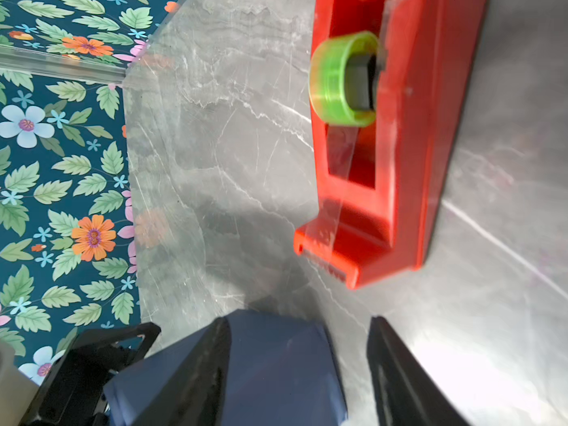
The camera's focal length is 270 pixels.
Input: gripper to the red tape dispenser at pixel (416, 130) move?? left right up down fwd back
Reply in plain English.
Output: 5.4 centimetres right, 5.1 centimetres up and 5.2 centimetres forward from the fingertips.
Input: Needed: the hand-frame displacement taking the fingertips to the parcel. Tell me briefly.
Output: You'd move 1.3 centimetres left, 11.6 centimetres down and 5.6 centimetres forward.
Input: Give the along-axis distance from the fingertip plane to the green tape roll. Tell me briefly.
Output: It's 5.6 centimetres.
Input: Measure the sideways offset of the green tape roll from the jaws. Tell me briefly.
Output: Approximately 1.9 centimetres right.
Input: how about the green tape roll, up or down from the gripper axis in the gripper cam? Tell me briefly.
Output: The answer is up.
